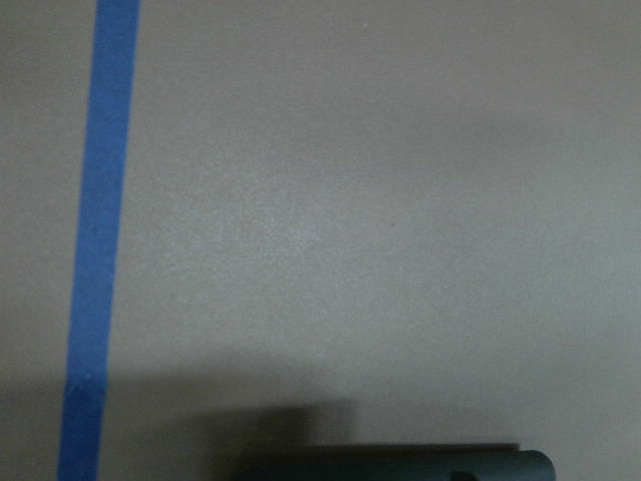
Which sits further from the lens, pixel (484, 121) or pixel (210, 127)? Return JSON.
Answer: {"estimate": "pixel (484, 121)"}
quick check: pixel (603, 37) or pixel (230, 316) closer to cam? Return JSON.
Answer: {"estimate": "pixel (230, 316)"}
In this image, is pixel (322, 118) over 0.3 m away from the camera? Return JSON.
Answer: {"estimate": false}
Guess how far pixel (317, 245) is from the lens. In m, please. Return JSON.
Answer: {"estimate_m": 0.160}
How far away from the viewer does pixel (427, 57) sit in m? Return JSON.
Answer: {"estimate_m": 0.174}
